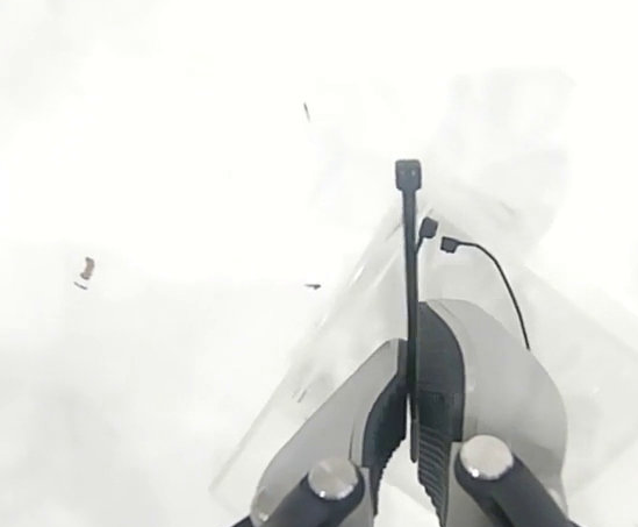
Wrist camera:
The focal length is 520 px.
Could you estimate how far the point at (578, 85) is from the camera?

approximately 4.7 in

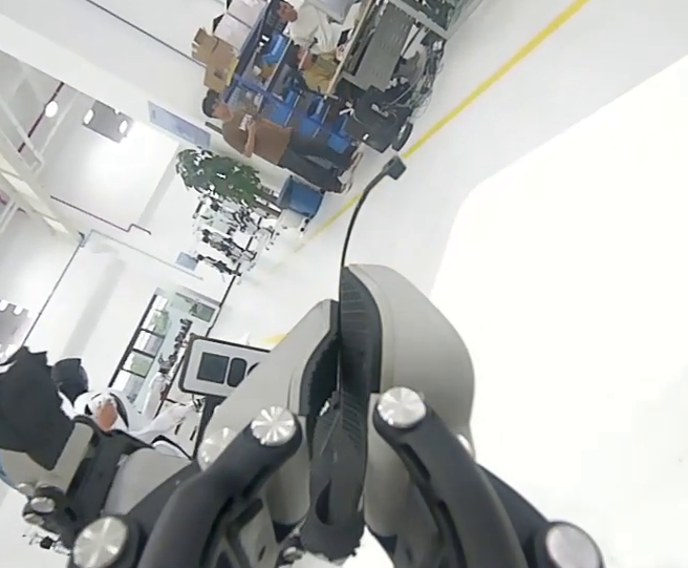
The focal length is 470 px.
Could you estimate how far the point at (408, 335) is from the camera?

approximately 4.0 in

